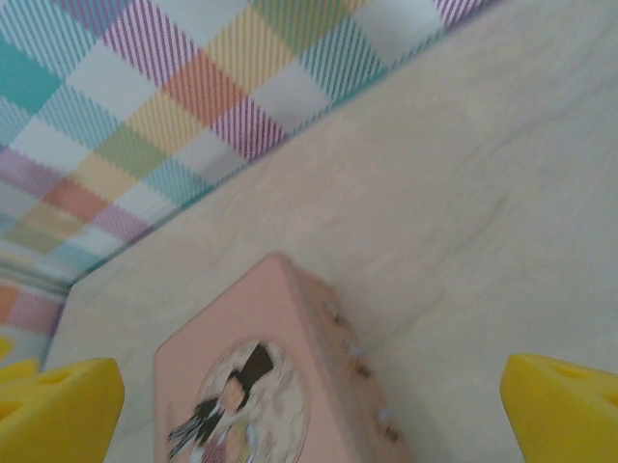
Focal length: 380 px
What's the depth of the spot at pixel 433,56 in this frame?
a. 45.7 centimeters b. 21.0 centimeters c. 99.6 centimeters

a. 45.7 centimeters

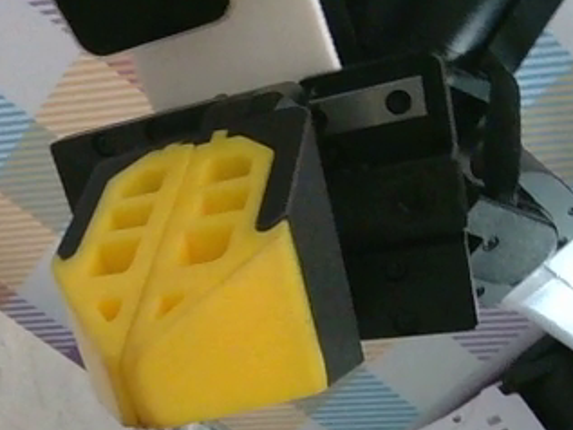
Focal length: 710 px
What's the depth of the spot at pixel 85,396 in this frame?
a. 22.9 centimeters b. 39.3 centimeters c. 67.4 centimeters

c. 67.4 centimeters

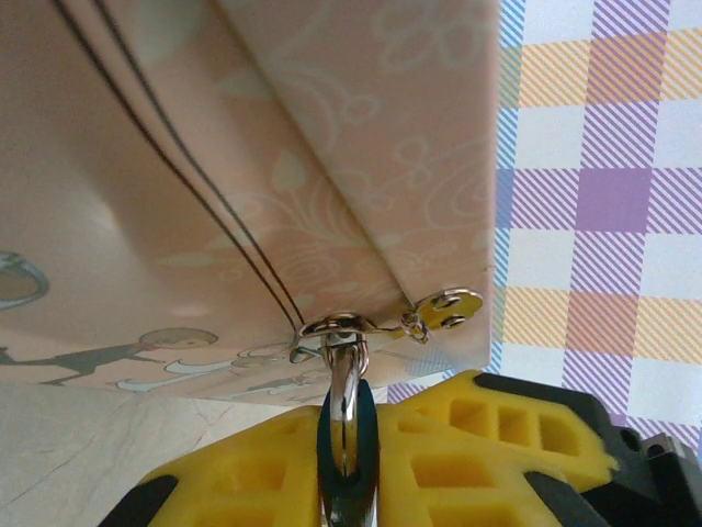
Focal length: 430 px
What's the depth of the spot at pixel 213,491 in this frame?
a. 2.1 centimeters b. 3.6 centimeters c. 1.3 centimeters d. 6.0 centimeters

d. 6.0 centimeters

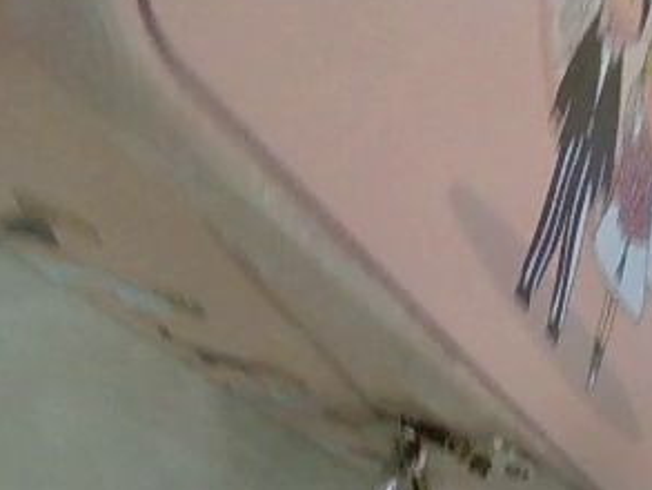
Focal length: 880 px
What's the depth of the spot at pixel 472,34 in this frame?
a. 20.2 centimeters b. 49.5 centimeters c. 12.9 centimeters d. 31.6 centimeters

c. 12.9 centimeters

